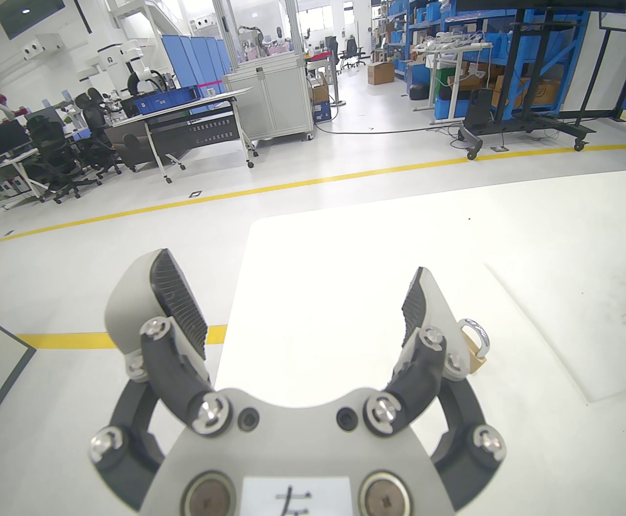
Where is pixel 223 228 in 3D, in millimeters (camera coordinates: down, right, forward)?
(-228, -631, 1821)

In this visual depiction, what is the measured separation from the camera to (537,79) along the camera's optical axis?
1779mm

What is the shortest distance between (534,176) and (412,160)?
0.924 metres

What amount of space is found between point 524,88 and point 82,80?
5359mm

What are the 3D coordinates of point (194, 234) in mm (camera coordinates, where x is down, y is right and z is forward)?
(-189, -874, 1841)

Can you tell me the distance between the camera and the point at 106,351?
1.150 metres

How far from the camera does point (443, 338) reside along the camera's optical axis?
8.2cm

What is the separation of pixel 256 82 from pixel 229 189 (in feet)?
4.675

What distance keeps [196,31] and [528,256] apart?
548.3cm

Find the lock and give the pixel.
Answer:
(476, 345)

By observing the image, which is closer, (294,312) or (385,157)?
(294,312)

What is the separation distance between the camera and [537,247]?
331mm

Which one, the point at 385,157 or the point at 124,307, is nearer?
the point at 124,307

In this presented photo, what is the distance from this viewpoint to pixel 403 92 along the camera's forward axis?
3.922 meters

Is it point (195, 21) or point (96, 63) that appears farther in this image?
point (195, 21)

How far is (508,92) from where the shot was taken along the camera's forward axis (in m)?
1.992

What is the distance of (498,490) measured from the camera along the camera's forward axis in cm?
17.4

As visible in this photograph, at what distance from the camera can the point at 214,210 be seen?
6.723 feet
